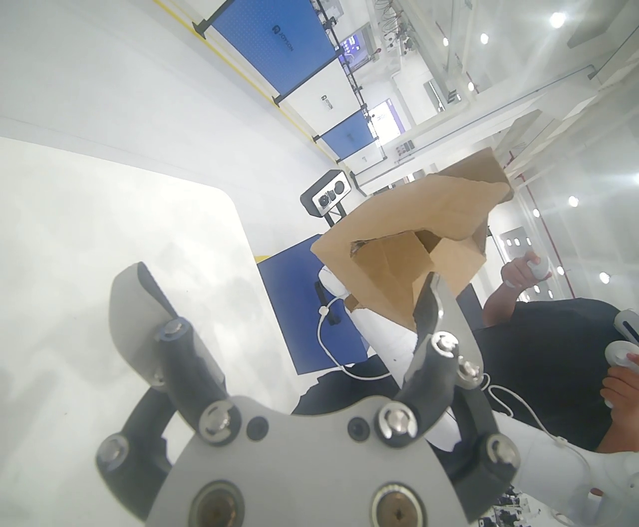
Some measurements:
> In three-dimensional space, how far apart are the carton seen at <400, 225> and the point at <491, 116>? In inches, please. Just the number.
245.1
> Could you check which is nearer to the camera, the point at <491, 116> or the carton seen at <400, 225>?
carton seen at <400, 225>
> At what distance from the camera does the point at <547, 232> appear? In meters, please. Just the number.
5.315
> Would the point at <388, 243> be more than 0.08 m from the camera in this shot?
Yep.
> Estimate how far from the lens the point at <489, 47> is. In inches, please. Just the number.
166.5
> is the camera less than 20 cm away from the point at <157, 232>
Nope.
